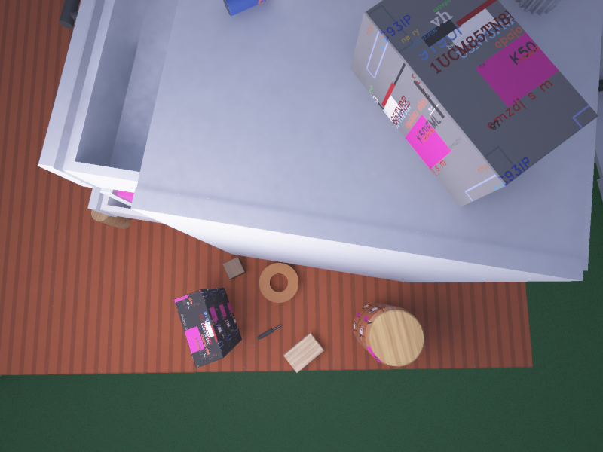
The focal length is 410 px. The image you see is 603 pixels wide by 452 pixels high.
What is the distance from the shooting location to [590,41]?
307 millimetres

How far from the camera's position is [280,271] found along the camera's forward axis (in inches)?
27.77

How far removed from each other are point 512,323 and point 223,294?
50.8 centimetres

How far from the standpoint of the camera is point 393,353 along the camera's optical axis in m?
0.56

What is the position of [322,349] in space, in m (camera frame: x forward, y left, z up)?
(0.687, -0.035, -0.210)

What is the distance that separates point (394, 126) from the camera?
29.6cm

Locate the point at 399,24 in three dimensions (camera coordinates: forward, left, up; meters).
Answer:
(0.237, -0.058, 0.118)

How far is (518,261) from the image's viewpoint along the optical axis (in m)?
0.28

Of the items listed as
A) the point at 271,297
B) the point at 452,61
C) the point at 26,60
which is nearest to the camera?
the point at 452,61

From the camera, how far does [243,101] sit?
29.7 centimetres

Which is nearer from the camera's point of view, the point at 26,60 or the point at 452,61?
the point at 452,61

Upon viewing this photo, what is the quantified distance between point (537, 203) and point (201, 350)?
0.42m

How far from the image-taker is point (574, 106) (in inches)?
9.10

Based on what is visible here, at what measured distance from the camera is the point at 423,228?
0.29m

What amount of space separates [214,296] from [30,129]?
49.4 cm

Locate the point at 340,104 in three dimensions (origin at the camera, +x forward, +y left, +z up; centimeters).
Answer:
(29.8, -2.9, 9.0)

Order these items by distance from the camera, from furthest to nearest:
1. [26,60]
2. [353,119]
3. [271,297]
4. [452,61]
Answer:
[26,60], [271,297], [353,119], [452,61]

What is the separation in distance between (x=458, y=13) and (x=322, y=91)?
101 millimetres

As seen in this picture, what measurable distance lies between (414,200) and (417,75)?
0.291ft

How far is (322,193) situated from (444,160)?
3.32 inches

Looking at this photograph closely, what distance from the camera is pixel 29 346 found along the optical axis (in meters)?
0.70

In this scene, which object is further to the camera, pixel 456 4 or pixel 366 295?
pixel 366 295
